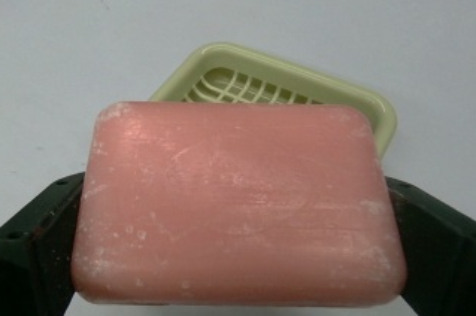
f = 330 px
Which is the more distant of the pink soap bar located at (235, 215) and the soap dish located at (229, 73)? soap dish
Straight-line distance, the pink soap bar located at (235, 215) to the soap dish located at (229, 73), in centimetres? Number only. 15.6
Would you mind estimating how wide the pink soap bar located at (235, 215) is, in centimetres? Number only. 4.9
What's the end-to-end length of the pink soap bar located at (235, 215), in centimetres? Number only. 7.2
